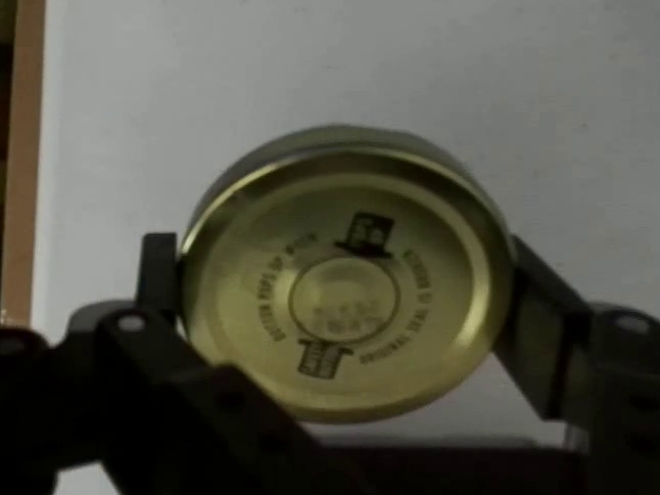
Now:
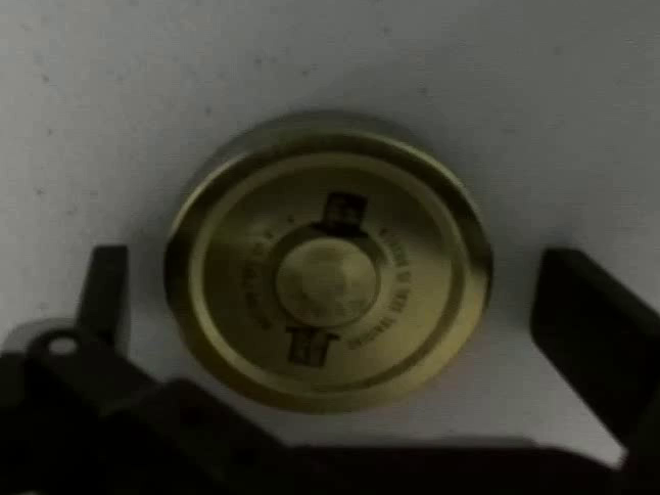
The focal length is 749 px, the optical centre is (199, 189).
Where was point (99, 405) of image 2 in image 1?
on the gripper
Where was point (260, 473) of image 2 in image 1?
on the gripper
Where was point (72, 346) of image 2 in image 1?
on the gripper
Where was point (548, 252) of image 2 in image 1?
moved
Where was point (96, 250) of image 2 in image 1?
on the gripper
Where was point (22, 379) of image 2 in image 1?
on the gripper
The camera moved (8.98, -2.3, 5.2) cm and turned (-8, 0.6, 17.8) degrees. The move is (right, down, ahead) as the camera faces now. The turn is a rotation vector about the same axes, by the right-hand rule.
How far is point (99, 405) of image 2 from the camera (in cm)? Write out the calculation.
In image 1: it moves with the camera, so can't triangulate
Depth ~ 9.7 cm
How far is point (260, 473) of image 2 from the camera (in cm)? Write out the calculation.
In image 1: it moves with the camera, so can't triangulate
Depth ~ 8.2 cm
